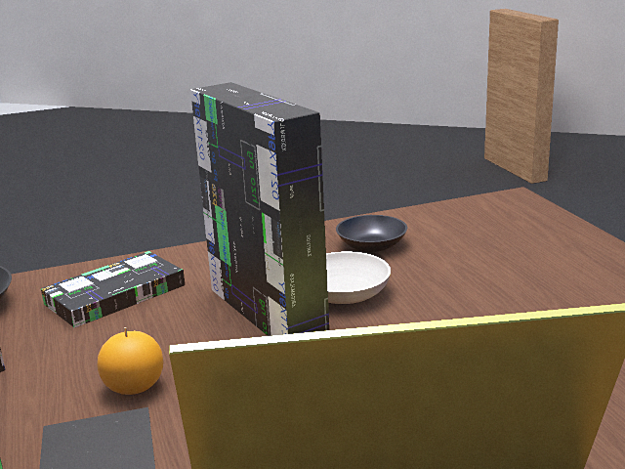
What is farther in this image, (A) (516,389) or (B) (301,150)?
(B) (301,150)

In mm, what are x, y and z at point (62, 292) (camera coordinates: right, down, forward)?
(-315, 73, 1017)

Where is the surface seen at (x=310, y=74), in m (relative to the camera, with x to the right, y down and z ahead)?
(-0.014, -0.904, 4.554)

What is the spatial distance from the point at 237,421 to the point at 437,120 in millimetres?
3946

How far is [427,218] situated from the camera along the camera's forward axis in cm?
125.4

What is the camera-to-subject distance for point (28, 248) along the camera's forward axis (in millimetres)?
3073

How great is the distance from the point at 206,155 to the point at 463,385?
487mm

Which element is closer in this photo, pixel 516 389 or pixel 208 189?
pixel 516 389

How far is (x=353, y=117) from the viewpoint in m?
4.560

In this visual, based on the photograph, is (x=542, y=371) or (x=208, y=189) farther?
(x=208, y=189)

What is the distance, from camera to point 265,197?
2.804 ft

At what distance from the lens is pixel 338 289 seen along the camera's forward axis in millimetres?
1033

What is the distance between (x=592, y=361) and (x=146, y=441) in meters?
0.415

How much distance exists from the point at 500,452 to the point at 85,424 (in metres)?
0.401

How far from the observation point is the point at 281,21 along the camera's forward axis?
4.493 metres

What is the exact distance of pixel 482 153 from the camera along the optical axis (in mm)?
3897

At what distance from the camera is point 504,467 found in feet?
2.190
